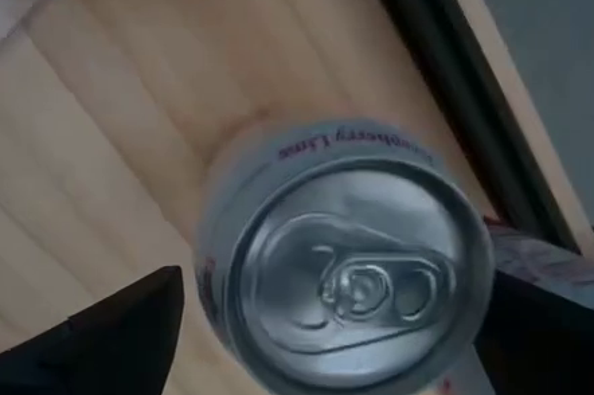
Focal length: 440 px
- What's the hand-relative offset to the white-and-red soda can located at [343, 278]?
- That's 0.3 centimeters right, 1.3 centimeters up and 2.2 centimeters back.
